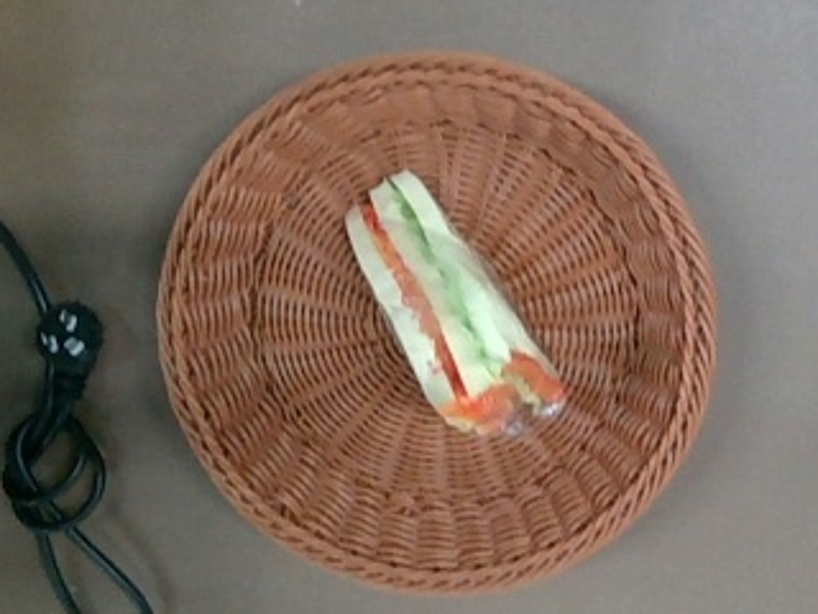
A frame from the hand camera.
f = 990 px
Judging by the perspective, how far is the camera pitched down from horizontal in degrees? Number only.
77

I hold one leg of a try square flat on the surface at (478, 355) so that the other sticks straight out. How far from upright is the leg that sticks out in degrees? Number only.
24

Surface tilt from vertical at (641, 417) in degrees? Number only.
36

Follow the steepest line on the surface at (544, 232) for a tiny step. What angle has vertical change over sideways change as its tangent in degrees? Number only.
2

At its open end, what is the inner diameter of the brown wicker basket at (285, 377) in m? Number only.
0.274

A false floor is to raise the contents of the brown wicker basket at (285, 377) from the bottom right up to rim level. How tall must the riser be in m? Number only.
0.042

